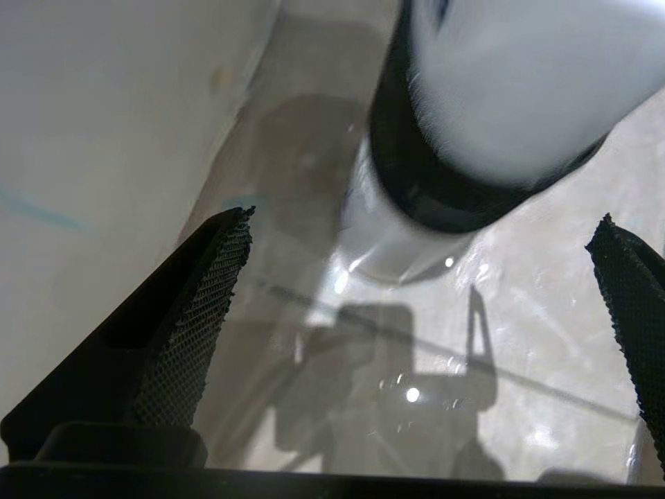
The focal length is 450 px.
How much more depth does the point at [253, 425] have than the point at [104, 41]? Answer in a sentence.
The depth gap between the point at [104, 41] and the farther point at [253, 425] is 7.2 cm.
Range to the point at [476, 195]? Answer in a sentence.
The distance between the lens and the point at [476, 195] is 12.0 cm.
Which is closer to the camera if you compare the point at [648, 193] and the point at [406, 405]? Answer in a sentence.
The nearer to the camera, of the point at [648, 193] and the point at [406, 405], is the point at [406, 405].
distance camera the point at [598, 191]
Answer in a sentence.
The camera sees the point at [598, 191] at a depth of 30.0 cm.
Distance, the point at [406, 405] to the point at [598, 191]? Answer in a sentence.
The vector from the point at [406, 405] to the point at [598, 191] has a length of 20.3 cm.
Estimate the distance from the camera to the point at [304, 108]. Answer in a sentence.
The distance from the camera to the point at [304, 108] is 30.5 cm.
